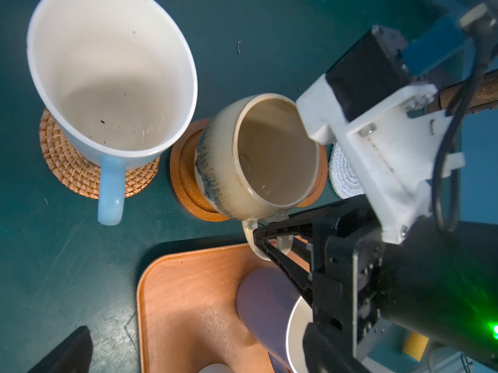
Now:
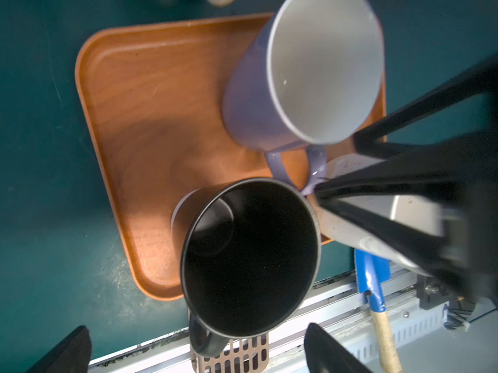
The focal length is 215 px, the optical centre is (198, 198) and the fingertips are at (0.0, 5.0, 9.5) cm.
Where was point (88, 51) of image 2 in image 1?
[149, 270]
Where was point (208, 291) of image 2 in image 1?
out of view
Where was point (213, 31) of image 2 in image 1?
[238, 246]
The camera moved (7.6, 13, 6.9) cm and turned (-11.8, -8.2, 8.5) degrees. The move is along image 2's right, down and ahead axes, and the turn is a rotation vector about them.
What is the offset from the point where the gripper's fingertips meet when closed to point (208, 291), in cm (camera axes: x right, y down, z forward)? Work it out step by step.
Same point in image 1: out of view, so can't triangulate
Depth ≈ 14.6 cm
Right of the camera ≈ 0.7 cm
Down from the camera ≈ 5.9 cm
From the fingertips = (right, down, depth) - fingertips = (0.7, 5.9, 14.6) - (0.0, 5.0, 9.5) = (0.7, 0.9, 5.1) cm
Is that point where the fingertips would close? no
